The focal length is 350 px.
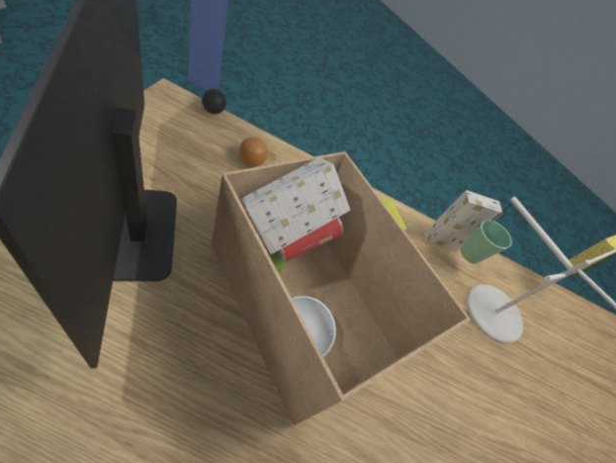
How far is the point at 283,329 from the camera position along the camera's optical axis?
518 mm

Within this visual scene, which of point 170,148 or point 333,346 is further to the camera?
point 170,148

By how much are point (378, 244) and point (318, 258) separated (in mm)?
167

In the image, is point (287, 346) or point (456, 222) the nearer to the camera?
point (287, 346)

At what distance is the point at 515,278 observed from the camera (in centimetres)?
96.4

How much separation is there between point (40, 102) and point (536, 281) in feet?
3.725

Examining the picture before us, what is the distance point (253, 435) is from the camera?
562 millimetres

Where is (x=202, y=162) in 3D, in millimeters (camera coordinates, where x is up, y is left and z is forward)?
(170, 262, 863)

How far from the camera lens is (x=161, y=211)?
0.738m

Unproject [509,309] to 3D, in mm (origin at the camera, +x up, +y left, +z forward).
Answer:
(-194, -503, 872)

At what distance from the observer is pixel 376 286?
0.718 m

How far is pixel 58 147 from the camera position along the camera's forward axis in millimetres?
293

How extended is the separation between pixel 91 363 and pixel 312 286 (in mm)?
422

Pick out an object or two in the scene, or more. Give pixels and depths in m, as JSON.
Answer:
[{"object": "sponge", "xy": [597, 251], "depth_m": 0.789}, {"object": "box", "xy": [462, 221], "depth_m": 0.852}, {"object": "cup", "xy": [483, 245], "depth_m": 0.795}]

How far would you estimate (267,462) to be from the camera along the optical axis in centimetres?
54.7

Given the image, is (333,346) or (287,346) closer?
(287,346)

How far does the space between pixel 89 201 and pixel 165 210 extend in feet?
1.166

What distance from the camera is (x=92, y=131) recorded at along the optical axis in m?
0.388
